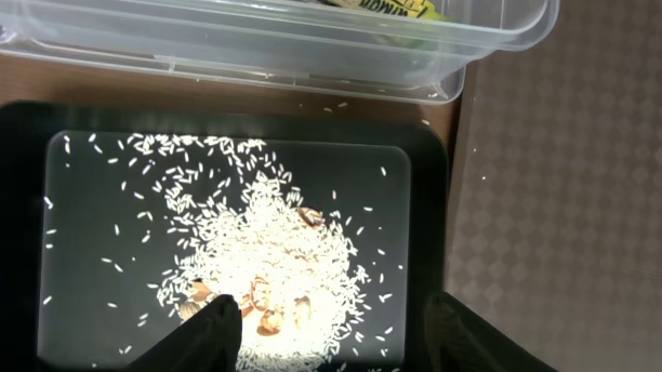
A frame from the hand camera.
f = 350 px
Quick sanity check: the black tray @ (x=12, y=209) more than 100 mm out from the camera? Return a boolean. true
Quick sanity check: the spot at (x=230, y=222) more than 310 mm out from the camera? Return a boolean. false
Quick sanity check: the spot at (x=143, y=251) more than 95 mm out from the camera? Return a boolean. true
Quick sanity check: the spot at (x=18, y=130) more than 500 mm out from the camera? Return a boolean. false
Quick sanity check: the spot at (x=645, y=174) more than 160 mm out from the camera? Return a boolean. true
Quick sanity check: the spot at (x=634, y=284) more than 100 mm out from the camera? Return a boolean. true
